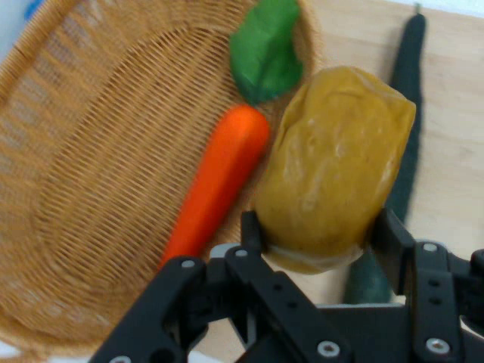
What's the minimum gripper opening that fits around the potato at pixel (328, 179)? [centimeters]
My estimate is 5 cm.
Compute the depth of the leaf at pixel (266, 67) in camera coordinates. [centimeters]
Its depth is about 38 cm.
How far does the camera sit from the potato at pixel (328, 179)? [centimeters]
I'd say 17 cm.
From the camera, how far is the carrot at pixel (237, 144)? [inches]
Looks like 14 in.
